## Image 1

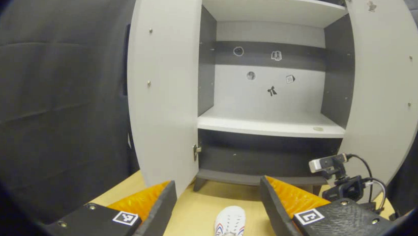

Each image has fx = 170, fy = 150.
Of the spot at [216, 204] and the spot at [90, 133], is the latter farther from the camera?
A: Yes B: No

A

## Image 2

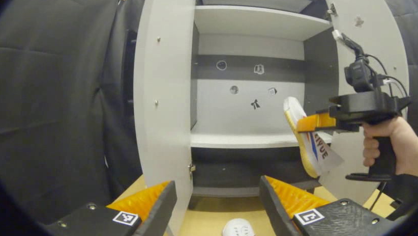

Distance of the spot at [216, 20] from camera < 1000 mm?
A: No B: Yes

B

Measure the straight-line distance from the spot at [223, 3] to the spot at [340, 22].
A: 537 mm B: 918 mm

A

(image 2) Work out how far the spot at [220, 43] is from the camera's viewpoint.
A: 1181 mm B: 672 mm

B

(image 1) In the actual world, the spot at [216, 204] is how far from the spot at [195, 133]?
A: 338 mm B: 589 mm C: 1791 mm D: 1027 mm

A

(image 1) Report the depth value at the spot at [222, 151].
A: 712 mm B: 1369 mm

A

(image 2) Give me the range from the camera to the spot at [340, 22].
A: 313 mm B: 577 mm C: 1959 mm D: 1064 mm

A

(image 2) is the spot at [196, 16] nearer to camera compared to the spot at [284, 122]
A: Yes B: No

A

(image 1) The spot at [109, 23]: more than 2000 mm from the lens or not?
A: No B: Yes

A

